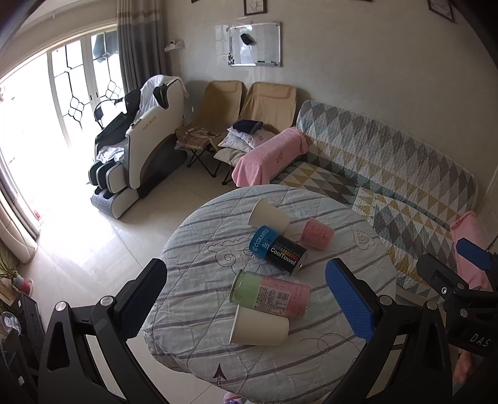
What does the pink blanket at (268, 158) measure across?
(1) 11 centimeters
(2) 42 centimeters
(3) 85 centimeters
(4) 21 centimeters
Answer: 4
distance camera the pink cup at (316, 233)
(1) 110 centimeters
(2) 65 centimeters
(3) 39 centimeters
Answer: 3
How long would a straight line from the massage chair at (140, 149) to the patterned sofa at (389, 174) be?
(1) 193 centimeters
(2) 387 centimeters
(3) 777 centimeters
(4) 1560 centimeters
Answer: 1
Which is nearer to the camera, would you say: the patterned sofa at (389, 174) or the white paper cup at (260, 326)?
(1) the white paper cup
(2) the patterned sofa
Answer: 1
